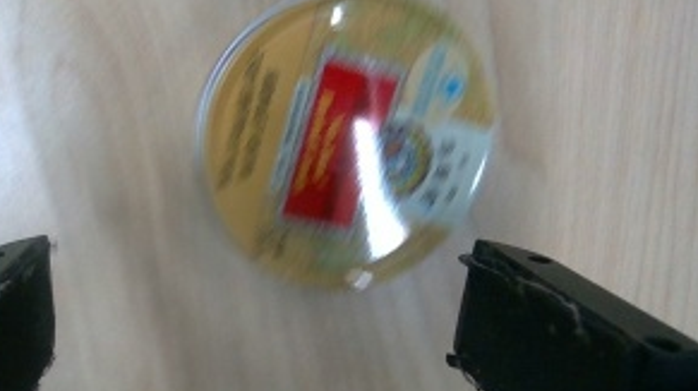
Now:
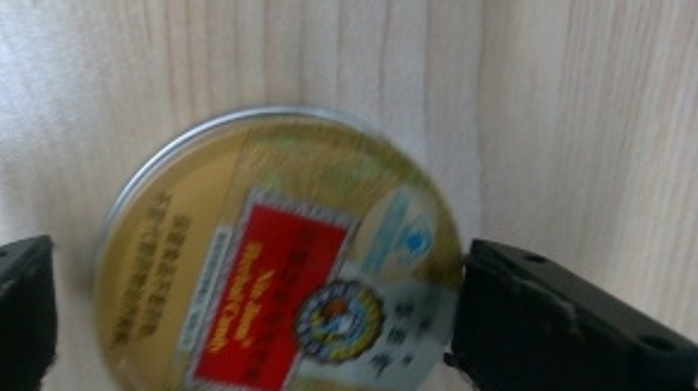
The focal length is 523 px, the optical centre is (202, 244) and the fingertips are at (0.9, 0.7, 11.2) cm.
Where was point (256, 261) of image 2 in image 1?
[329, 109]
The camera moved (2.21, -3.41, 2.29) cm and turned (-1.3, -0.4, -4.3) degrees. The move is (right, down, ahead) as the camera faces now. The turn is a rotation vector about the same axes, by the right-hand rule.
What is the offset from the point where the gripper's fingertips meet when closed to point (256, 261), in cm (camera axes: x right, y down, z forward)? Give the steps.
Match in image 1: (329, 109)
Lens distortion: small
Without the rotation = (329, 109) rotated by (1.3, 0.4, 4.3) degrees = (344, 106)
Shift in y = 106 - 261 = -155 px
Pixels from centre = 106 - 244 = -138 px
Depth = (focal length * move down - pixels from centre * move ahead) / shift = (523 * (-3.41) - (-138) * 2.29) / (-155) = (-1783.43 - (-316.02)) / (-155) = -1467.41 / (-155) = 9.5 cm
Right of the camera = (x - centre x) * depth / focal length = (256 - 202) * 9.5 / 523 = 1.0 cm
Down from the camera = (y - centre y) * depth / focal length = (261 - 244) * 9.5 / 523 = 0.3 cm
From the fingertips = (right, down, depth) - fingertips = (1.0, 0.3, 9.5) - (0.9, 0.7, 11.2) = (0.1, -0.4, -1.7) cm
Between the fingers? yes
